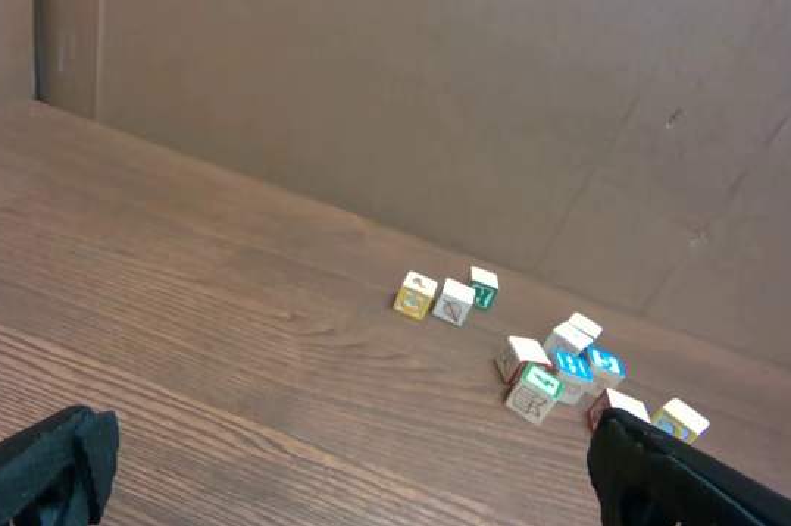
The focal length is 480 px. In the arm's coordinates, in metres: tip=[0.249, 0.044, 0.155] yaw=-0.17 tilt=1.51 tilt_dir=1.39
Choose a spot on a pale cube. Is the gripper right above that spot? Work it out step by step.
Pale cube: at (534, 394)
Going straight down, the gripper lands: below the image
Gap right in the image ≈ 0.205 m
Gap up in the image ≈ 0.207 m
Image right, in the arm's axes = (cos(yaw), sin(yaw)) = (cos(-0.17), sin(-0.17)) = (0.986, -0.169)
Image up, in the arm's axes = (-sin(yaw), cos(yaw)) = (0.169, 0.986)
Move = gap right · image right + gap up · image up = 0.205 · (0.986, -0.169) + 0.207 · (0.169, 0.986) = (0.237, 0.169) m
Goal = tip + move = (0.249, 0.044) + (0.237, 0.169) = (0.486, 0.213) m
Distance to move = √(0.237² + 0.169²) = 0.291 m
Lined up (within 0.02 m)? 0.291 ≥ 0.02, so no
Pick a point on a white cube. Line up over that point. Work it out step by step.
White cube: at (456, 298)
Going straight down, the gripper lands: below the image
Gap right in the image ≈ 0.162 m
Gap up in the image ≈ 0.315 m
Image right, in the arm's axes = (cos(yaw), sin(yaw)) = (cos(-0.17), sin(-0.17)) = (0.986, -0.169)
Image up, in the arm's axes = (-sin(yaw), cos(yaw)) = (0.169, 0.986)
Move = gap right · image right + gap up · image up = 0.162 · (0.986, -0.169) + 0.315 · (0.169, 0.986) = (0.213, 0.283) m
Goal = tip + move = (0.249, 0.044) + (0.213, 0.283) = (0.462, 0.327) m
Distance to move = √(0.213² + 0.283²) = 0.354 m
Lined up already (within 0.02 m)? 0.354 ≥ 0.02, so no
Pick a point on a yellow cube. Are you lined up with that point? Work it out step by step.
Yellow cube: at (413, 300)
Going straight down, the gripper lands: below the image
Gap right in the image ≈ 0.122 m
Gap up in the image ≈ 0.310 m
Image right, in the arm's axes = (cos(yaw), sin(yaw)) = (cos(-0.17), sin(-0.17)) = (0.986, -0.169)
Image up, in the arm's axes = (-sin(yaw), cos(yaw)) = (0.169, 0.986)
Move = gap right · image right + gap up · image up = 0.122 · (0.986, -0.169) + 0.310 · (0.169, 0.986) = (0.173, 0.285) m
Goal = tip + move = (0.249, 0.044) + (0.173, 0.285) = (0.422, 0.329) m
Distance to move = √(0.173² + 0.285²) = 0.333 m
Lined up (within 0.02 m)? 0.333 ≥ 0.02, so no
